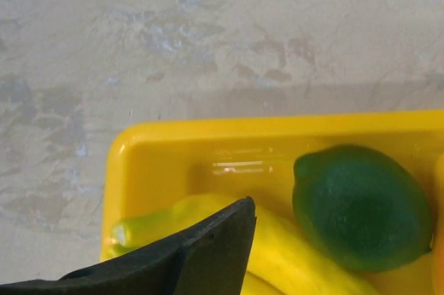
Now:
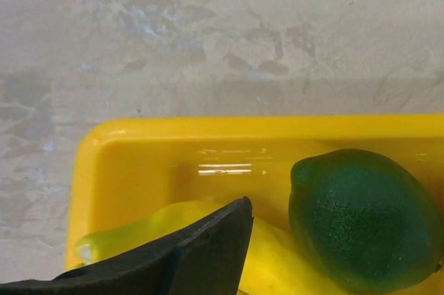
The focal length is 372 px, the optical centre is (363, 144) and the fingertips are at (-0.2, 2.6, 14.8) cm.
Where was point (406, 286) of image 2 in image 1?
[399, 265]
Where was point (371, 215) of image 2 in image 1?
[364, 202]
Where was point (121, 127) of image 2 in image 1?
[145, 131]
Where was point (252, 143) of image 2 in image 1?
[260, 142]
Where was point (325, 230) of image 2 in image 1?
[324, 215]
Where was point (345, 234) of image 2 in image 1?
[341, 217]
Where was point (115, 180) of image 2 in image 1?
[141, 176]
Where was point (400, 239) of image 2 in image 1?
[390, 222]
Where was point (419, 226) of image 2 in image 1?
[408, 211]
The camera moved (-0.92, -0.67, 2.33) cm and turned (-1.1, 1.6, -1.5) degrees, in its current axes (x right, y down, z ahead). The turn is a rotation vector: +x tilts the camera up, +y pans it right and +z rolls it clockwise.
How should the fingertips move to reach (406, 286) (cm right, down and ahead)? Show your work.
Match in image 1: (399, 265)
Lens distortion: small
Corrected for the turn = (399, 265) rotated by (1.1, -1.6, 1.5) degrees = (385, 258)
Disparity in y = 258 - 286 = -28 px
Pixels from centre = 258 - 144 = 114 px
Depth = (focal length × move down - pixels from centre × move ahead) / disparity = (372 × (-0.67) - 114 × 2.33) / (-28) = (-249.24 - 265.62) / (-28) = -514.86 / (-28) = 18.4 cm
Right of the camera = (x - centre x) × depth / focal length = (406 - 363) × 18.4 / 372 = 2.1 cm
Down from the camera = (y - centre y) × depth / focal length = (286 - 144) × 18.4 / 372 = 7.0 cm
Offset = (right, down, depth) - fingertips = (2.1, 7.0, 18.4) - (-0.2, 2.6, 14.8) = (2.3, 4.4, 3.6) cm
Between the fingers? no
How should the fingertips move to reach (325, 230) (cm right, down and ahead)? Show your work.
Match in image 1: (324, 215)
Lens distortion: small
Corrected for the turn = (324, 215) rotated by (1.1, -1.6, 1.5) degrees = (312, 207)
Disparity in y = 207 - 230 = -23 px
Pixels from centre = 207 - 144 = 63 px
Depth = (focal length × move down - pixels from centre × move ahead) / disparity = (372 × (-0.67) - 63 × 2.33) / (-23) = (-249.24 - 146.79) / (-23) = -396.03 / (-23) = 17.2 cm
Right of the camera = (x - centre x) × depth / focal length = (325 - 363) × 17.2 / 372 = -1.8 cm
Down from the camera = (y - centre y) × depth / focal length = (230 - 144) × 17.2 / 372 = 4.0 cm
Offset = (right, down, depth) - fingertips = (-1.8, 4.0, 17.2) - (-0.2, 2.6, 14.8) = (-1.6, 1.4, 2.4) cm
Between the fingers? no
